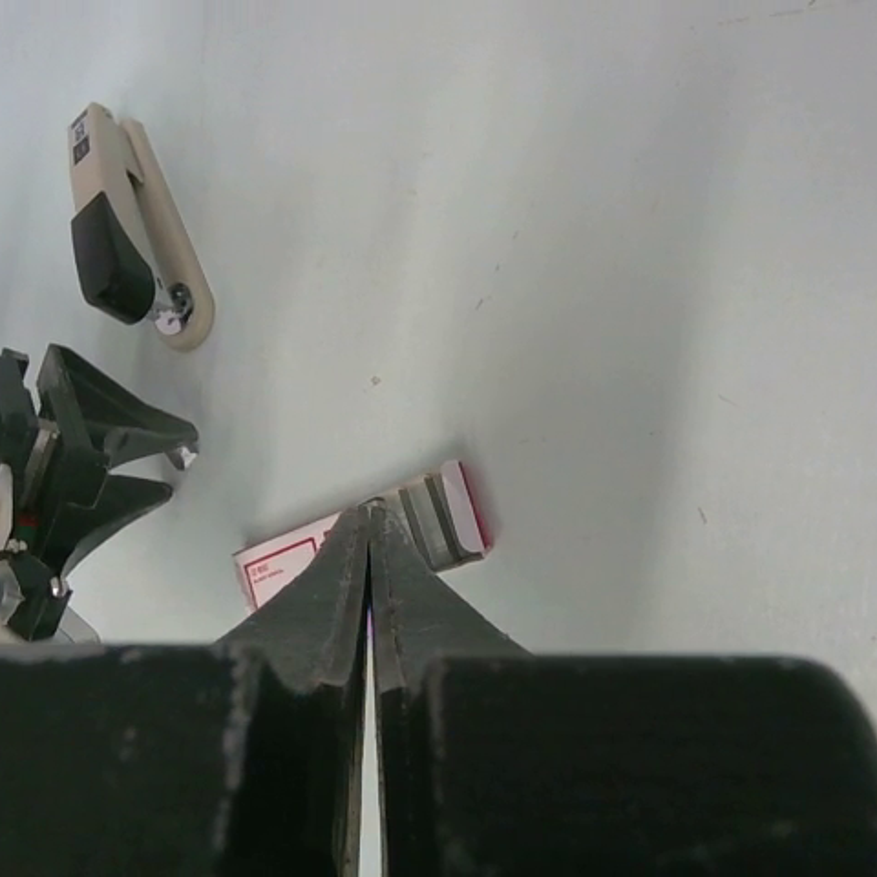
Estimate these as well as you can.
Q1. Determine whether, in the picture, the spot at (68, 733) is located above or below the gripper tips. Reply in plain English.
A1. The spot at (68, 733) appears below the gripper tips in the picture.

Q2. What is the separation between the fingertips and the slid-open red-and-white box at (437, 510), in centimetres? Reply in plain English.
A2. Measured from the fingertips, the slid-open red-and-white box is 14.6cm away.

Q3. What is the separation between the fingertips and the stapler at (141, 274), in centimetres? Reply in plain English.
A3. Measured from the fingertips, the stapler at (141, 274) is 24.2cm away.

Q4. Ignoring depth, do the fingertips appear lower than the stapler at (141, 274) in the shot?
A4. Yes.

